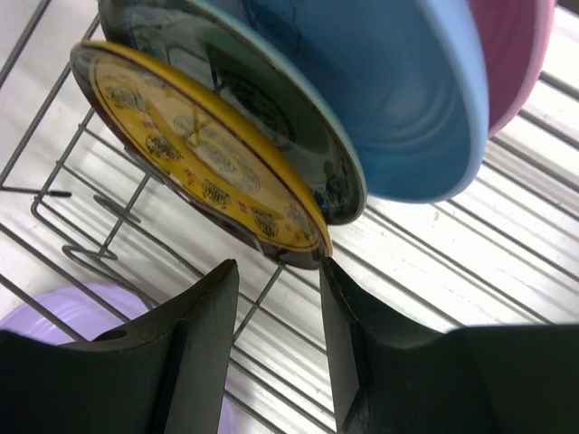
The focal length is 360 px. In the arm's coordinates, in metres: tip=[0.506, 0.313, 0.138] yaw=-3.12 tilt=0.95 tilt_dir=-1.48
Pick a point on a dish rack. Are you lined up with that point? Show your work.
Dish rack: at (485, 257)
Spot straight below the gripper: (291, 260)
Gap right in the image: about 0.123 m
Gap up in the image: about -0.002 m
Image right, in the arm's axes = (cos(yaw), sin(yaw)) = (cos(-3.12), sin(-3.12)) = (-1.000, -0.022)
Image up, in the arm's axes = (-sin(yaw), cos(yaw)) = (0.022, -1.000)
Move = gap right * image right + gap up * image up = 0.123 * (-1.000, -0.022) + (-0.002) * (0.022, -1.000) = (-0.123, -0.001) m
Target = tip + move = (0.506, 0.313) + (-0.123, -0.001) = (0.383, 0.312) m
Distance to move = sqrt((-0.123)^2 + (-0.001)^2) = 0.123 m
Lined up (within 0.02 m)? 0.123 >= 0.02, so no
